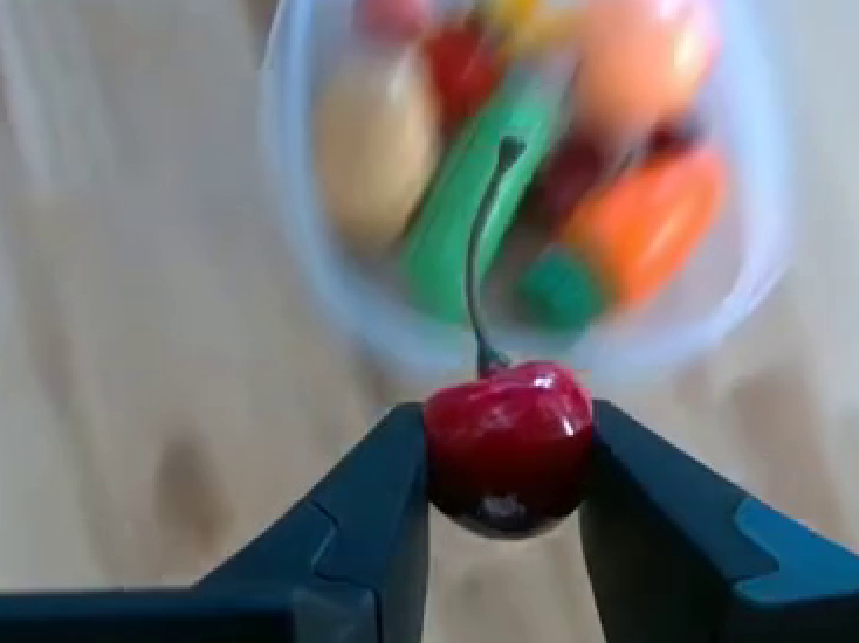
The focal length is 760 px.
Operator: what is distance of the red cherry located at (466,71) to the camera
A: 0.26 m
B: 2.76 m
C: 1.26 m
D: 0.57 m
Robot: A: 0.26 m
